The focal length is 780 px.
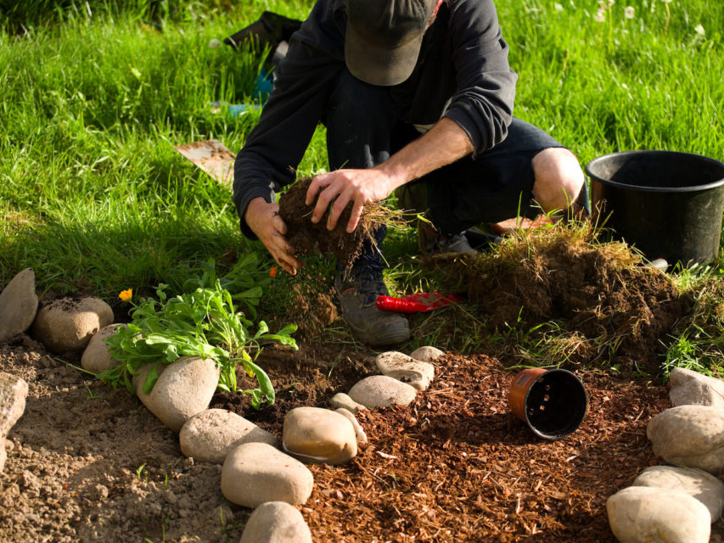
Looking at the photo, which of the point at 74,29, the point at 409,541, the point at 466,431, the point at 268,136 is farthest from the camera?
the point at 74,29

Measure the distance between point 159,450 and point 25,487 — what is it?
0.39m

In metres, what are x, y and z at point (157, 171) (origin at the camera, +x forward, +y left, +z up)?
(4.19, 1.10, 0.53)

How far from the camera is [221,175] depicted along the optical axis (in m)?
4.06

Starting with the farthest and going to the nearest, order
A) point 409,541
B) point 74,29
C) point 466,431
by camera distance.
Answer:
point 74,29, point 466,431, point 409,541

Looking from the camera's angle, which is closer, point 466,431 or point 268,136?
point 466,431

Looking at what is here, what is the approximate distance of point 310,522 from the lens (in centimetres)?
219

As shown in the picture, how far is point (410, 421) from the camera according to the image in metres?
2.63

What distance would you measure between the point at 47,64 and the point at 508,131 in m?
2.78

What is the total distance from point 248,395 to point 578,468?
44.2 inches

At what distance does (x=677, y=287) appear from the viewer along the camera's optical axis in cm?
307

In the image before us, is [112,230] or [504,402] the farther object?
[112,230]

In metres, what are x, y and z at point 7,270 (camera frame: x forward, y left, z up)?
(3.35, 1.52, 0.01)

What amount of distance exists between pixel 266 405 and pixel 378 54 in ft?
4.25

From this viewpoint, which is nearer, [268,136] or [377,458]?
[377,458]

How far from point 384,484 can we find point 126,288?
1470 millimetres

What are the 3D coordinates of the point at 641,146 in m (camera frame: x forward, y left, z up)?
(4.33, -1.56, 0.70)

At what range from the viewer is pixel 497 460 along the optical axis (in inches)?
97.7

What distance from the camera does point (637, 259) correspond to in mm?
3108

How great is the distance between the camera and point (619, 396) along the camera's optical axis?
2.77 metres

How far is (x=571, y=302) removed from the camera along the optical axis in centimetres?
305

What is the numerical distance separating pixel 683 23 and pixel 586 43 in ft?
2.72

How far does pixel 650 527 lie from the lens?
200 centimetres
